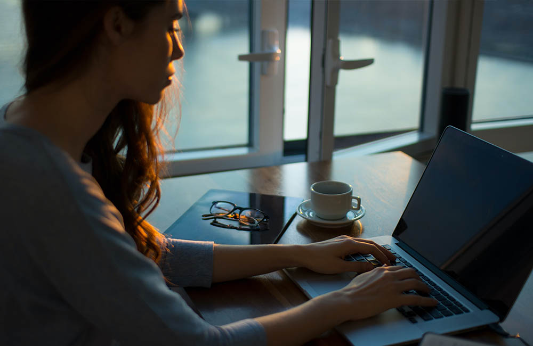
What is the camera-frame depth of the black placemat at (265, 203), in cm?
110.4
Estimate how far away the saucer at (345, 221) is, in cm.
109.2
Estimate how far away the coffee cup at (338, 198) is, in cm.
107.5
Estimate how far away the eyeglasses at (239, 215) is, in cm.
111.9
